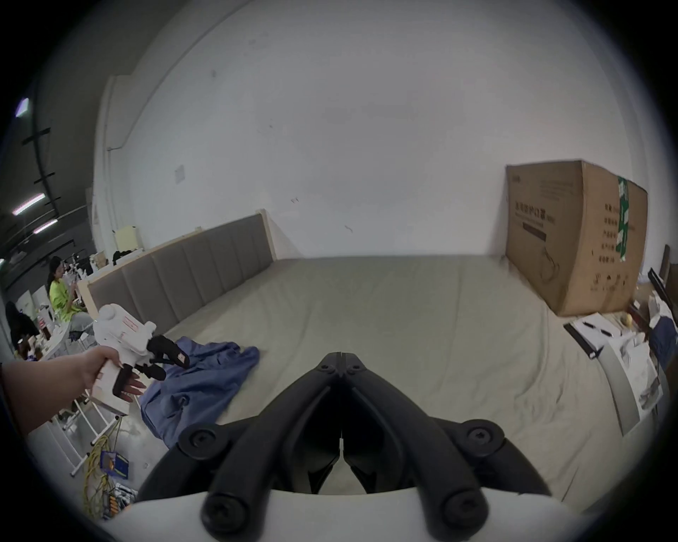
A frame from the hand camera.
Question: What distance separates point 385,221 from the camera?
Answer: 107.4 cm

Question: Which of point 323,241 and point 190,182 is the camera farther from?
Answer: point 190,182

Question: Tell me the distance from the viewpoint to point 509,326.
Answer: 42.2 cm

